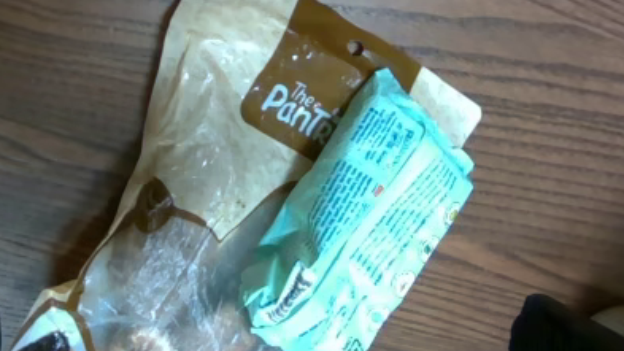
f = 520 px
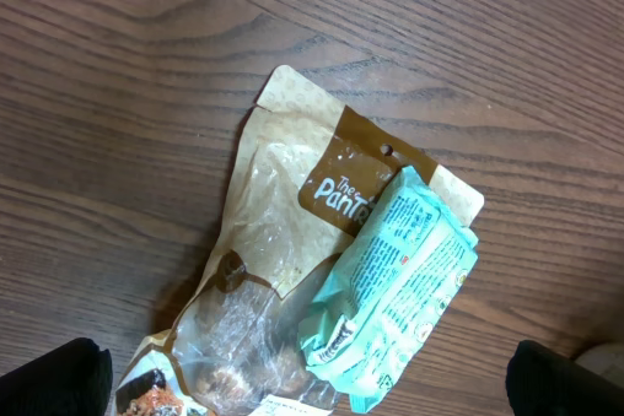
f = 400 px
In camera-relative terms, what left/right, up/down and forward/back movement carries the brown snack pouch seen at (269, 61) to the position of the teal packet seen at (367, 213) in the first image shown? 4.1 cm right; 6.3 cm down; 0.1 cm forward.
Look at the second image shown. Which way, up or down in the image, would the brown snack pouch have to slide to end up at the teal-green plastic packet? Down.
